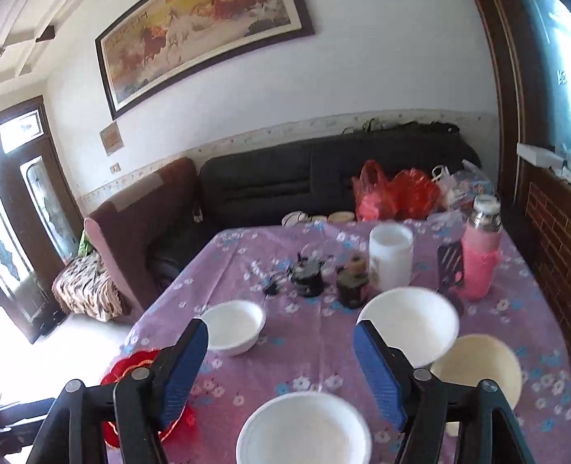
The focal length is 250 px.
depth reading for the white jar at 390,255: 40.7 centimetres.
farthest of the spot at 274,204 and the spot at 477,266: The spot at 274,204.
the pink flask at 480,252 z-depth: 32.1 centimetres.
